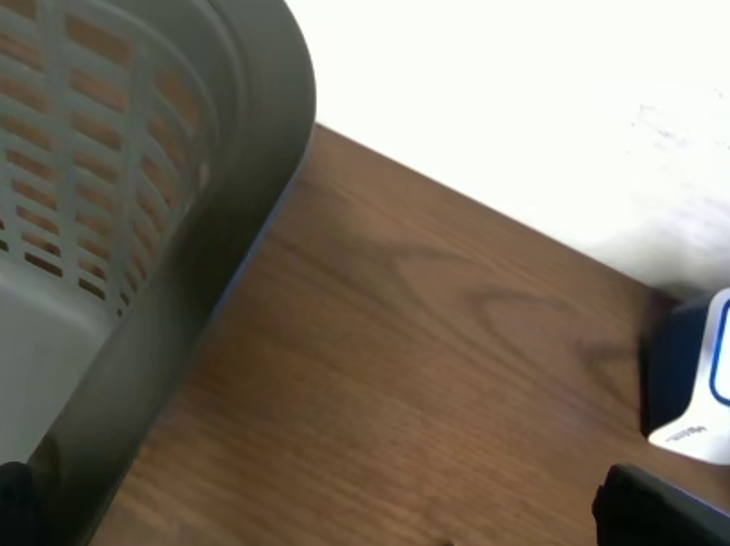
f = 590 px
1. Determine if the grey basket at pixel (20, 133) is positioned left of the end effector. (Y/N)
Y
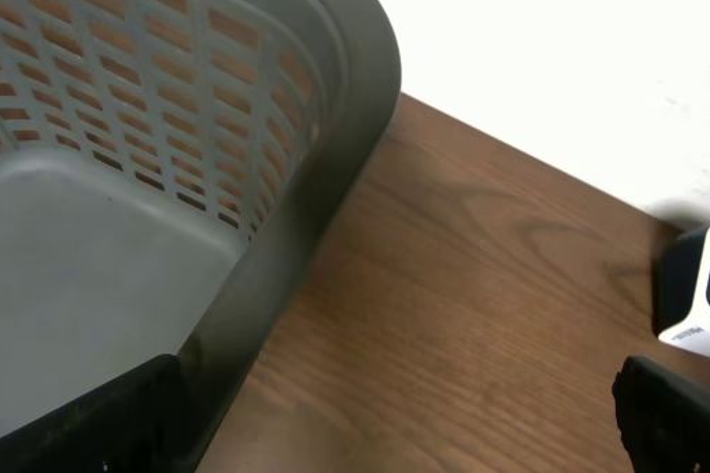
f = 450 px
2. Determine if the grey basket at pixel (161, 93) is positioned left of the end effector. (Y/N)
Y
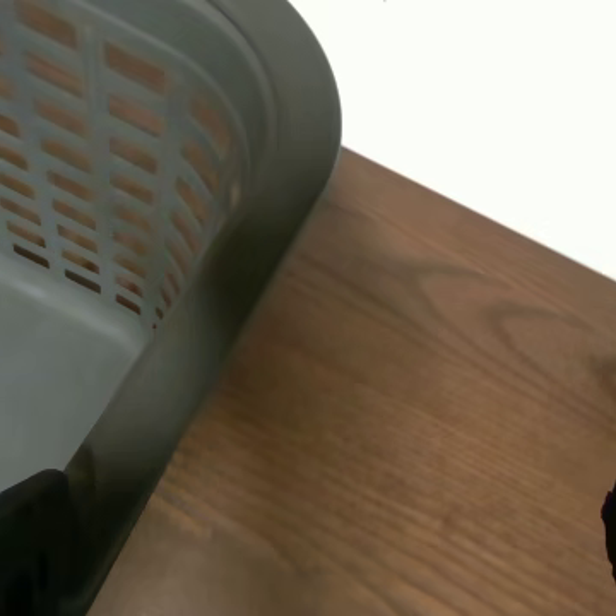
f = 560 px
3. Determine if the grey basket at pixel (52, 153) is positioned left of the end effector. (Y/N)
Y
